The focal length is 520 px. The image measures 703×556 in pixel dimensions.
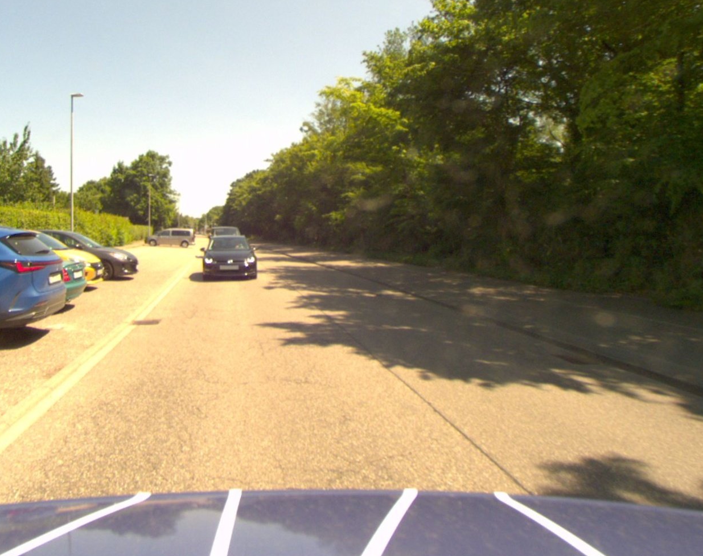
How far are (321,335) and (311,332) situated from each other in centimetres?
35

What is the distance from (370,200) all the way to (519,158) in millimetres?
14230

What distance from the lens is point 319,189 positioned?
45556 millimetres

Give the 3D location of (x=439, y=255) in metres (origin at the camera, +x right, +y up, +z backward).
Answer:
(3.74, 1.11, -25.60)

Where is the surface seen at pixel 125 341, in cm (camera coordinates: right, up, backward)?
(-357, -103, -773)

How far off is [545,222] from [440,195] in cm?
425

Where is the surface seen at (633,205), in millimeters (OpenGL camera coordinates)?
(6280, 1738, -13681)

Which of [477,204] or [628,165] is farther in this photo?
[477,204]

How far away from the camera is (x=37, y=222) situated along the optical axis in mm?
21062

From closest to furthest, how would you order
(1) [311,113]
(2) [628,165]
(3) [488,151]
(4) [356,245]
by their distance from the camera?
(2) [628,165] < (3) [488,151] < (4) [356,245] < (1) [311,113]

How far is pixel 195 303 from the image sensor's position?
11.8 m

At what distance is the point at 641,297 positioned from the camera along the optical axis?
1337cm

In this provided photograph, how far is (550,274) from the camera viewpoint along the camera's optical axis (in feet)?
54.1

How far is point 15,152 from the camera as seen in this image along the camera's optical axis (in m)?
24.7

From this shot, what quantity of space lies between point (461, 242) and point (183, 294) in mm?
15288

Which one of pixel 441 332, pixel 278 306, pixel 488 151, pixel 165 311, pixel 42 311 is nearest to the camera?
pixel 42 311

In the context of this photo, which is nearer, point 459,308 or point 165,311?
point 165,311

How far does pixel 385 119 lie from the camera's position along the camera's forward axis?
29.3 metres

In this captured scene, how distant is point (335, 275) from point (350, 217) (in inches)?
705

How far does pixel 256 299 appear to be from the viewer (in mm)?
12358

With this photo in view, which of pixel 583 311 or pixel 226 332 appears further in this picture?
pixel 583 311

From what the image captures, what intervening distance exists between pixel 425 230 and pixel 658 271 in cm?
1375

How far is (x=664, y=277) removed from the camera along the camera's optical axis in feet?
47.7
